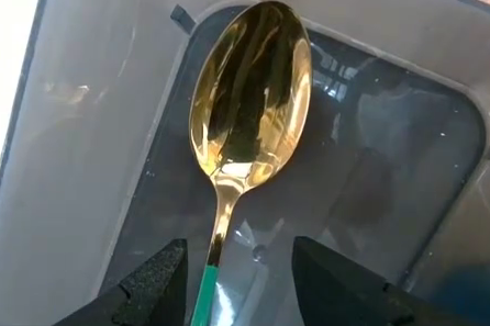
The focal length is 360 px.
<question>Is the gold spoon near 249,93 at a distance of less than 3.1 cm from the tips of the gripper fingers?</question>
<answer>no</answer>
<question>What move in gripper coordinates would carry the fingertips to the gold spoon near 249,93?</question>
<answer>0.3 cm to the right; 4.5 cm up; 2.5 cm forward</answer>
